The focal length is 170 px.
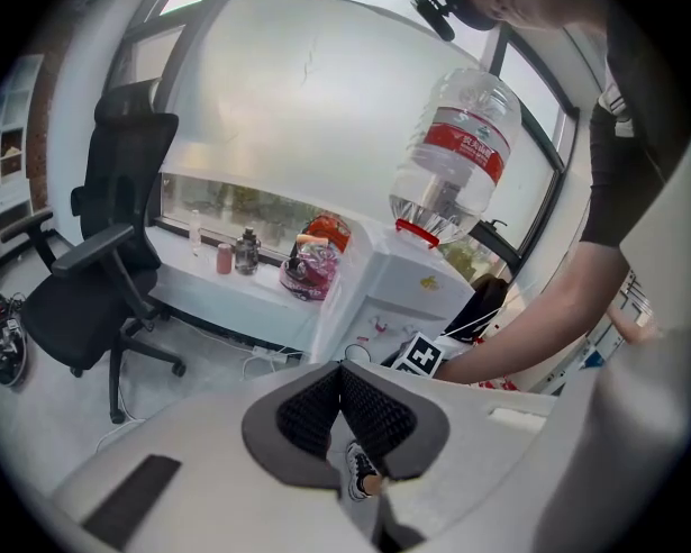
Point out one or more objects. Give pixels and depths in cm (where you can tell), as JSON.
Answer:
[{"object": "grey floor", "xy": [219, 379], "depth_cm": 65.1}, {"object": "red label", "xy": [467, 146], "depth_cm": 24.4}, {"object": "black office chair", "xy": [100, 266]}]

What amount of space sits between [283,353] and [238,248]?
60.9 cm

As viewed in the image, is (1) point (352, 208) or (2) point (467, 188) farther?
(1) point (352, 208)

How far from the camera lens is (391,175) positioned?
0.771 meters

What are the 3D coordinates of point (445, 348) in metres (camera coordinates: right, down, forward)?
(0.637, 0.463, 0.954)

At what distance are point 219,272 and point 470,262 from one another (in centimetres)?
158.9

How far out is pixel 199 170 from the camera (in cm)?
68.7

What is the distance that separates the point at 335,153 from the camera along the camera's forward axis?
722 mm

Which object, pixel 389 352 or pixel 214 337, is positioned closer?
pixel 389 352

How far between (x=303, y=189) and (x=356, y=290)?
699 millimetres

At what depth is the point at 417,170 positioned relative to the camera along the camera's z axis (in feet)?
1.045

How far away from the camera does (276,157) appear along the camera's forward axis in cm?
71.5

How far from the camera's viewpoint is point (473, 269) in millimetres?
1136

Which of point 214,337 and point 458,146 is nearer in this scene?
point 458,146

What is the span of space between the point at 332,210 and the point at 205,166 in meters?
0.785

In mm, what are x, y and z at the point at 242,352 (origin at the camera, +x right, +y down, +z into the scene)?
(-570, 424, 811)

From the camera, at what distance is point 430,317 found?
416 mm

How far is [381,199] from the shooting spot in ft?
2.730
